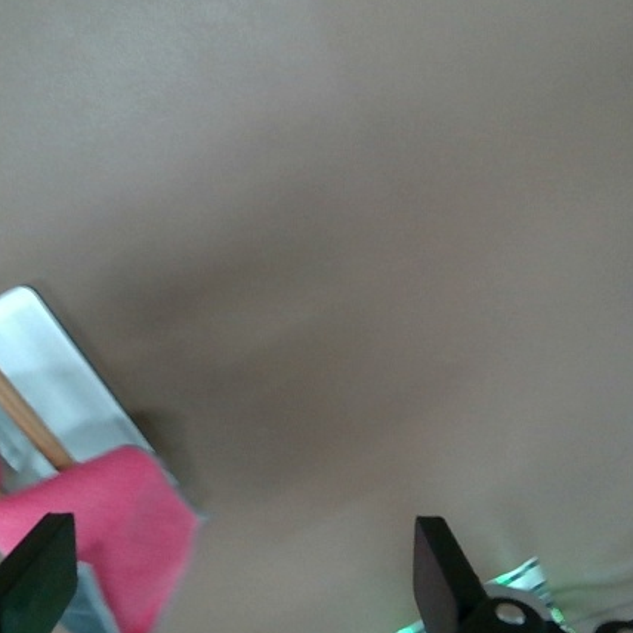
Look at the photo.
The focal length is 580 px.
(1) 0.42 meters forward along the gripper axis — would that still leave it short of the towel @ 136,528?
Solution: no
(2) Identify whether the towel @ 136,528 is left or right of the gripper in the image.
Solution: left
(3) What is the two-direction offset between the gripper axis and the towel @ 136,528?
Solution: left by 0.102 meters and down by 0.130 meters
